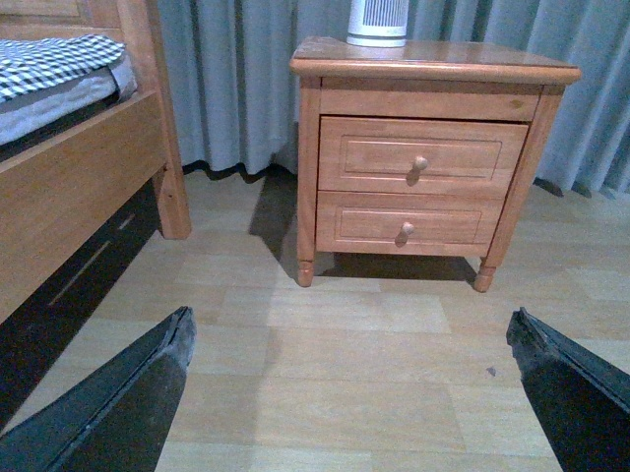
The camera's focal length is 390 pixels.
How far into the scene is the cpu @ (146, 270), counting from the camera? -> Not in this picture.
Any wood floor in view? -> Yes.
